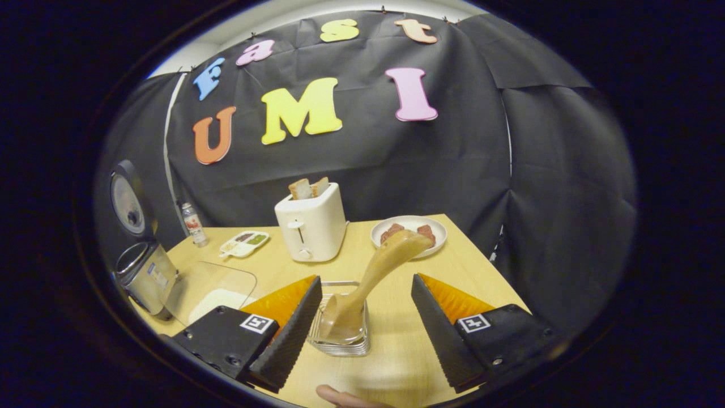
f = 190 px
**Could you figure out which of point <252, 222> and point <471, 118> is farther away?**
point <252, 222>

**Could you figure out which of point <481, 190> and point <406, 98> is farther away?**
point <481, 190>

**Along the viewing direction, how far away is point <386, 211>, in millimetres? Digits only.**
732

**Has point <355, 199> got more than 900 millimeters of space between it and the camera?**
No.

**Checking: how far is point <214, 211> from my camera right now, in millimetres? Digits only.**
699

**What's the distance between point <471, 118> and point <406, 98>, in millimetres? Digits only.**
295

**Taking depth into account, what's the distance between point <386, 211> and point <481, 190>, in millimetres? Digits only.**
448

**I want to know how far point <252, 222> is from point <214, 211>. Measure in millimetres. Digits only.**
265

